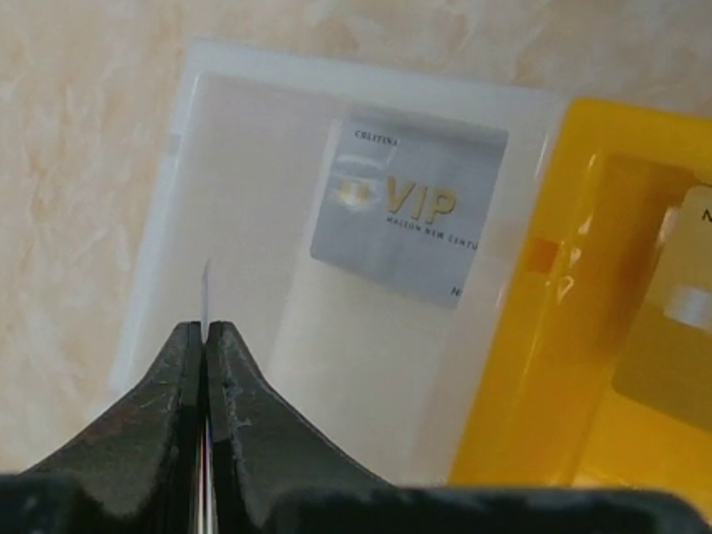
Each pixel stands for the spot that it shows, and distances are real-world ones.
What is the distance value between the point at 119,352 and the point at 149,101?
155mm

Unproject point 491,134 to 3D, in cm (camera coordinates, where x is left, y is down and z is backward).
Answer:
(-3.1, -3.2, -18.0)

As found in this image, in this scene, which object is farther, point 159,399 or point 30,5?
point 30,5

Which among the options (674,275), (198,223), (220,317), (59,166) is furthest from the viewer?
(59,166)

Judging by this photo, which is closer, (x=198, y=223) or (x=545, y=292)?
(x=545, y=292)

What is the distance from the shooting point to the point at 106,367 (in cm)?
35.8

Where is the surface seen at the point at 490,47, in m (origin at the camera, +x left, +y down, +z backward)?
(-0.045, -0.076, -0.258)

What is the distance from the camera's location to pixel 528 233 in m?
0.17

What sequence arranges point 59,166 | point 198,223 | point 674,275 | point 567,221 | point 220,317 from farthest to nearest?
point 59,166
point 220,317
point 198,223
point 674,275
point 567,221

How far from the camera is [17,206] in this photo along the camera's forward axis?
40.3 centimetres

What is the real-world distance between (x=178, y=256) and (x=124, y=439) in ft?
0.52

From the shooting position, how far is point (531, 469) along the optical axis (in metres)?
0.20

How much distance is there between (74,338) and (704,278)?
11.79 inches

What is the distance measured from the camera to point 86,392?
14.40 inches

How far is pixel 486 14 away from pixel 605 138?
0.11 m

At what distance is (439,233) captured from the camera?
0.825 ft

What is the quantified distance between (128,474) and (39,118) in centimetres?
37.4

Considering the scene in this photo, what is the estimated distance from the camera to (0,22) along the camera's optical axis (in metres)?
0.42

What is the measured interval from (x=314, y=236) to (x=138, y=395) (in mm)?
180

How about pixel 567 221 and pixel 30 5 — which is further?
pixel 30 5

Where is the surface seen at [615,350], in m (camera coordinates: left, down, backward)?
(-0.071, 0.023, -0.219)

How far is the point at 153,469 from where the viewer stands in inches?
2.96

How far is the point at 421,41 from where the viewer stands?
0.889 ft
